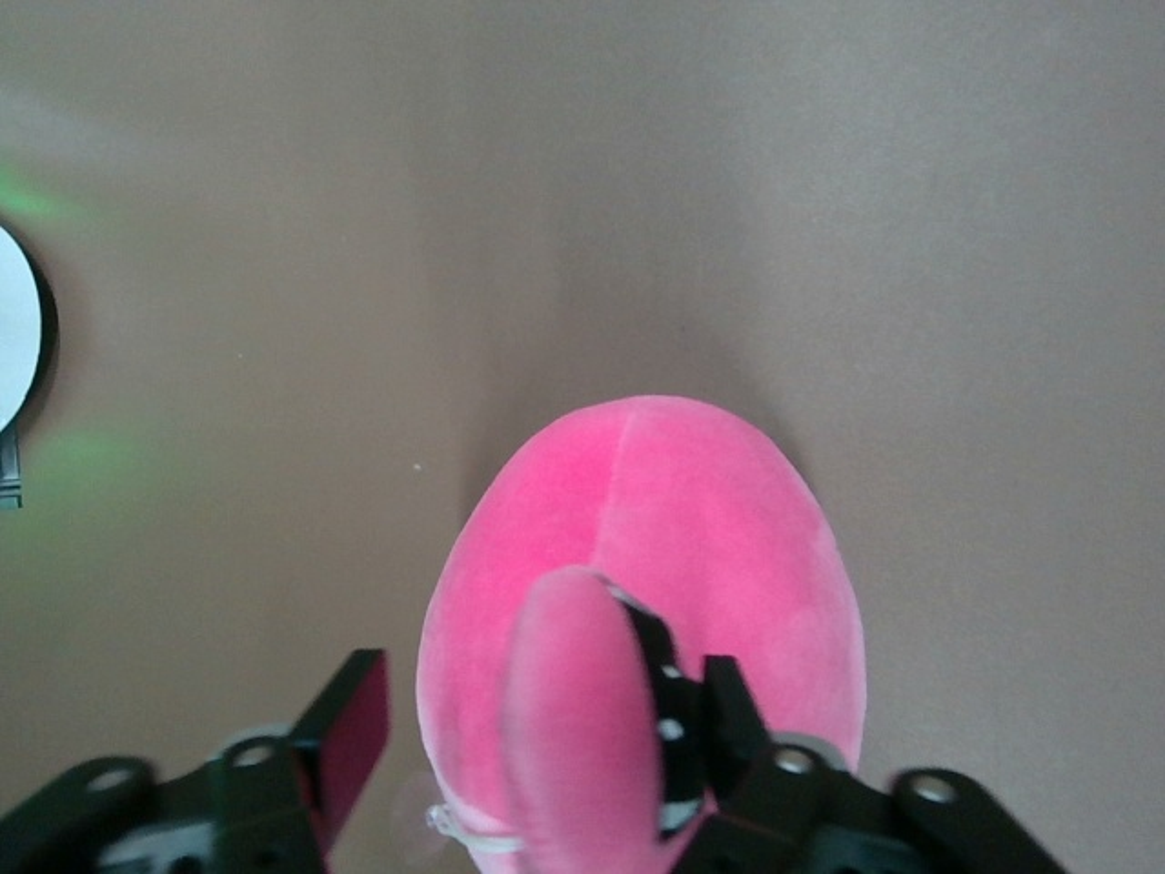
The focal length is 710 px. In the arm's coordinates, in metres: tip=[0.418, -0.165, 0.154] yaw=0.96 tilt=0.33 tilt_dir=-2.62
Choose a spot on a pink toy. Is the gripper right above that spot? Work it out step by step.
Pink toy: pixel (661, 499)
Where the gripper would land: (671, 598)
Error right in the picture ≈ 0.021 m
Error up in the picture ≈ 0.047 m
Picture right, in the arm's axes = (cos(yaw), sin(yaw)) = (cos(0.96), sin(0.96)) = (0.574, 0.819)
Picture up, in the arm's axes = (-sin(yaw), cos(yaw)) = (-0.819, 0.574)
Move = error right · picture right + error up · picture up = 0.021 · (0.574, 0.819) + 0.047 · (-0.819, 0.574) = (-0.026, 0.044) m
Goal = tip + move = (0.418, -0.165) + (-0.026, 0.044) = (0.392, -0.121) m
Distance to move = √((-0.026)² + 0.044²) = 0.051 m
Lined up (within 0.02 m)? 0.051 ≥ 0.02, so no
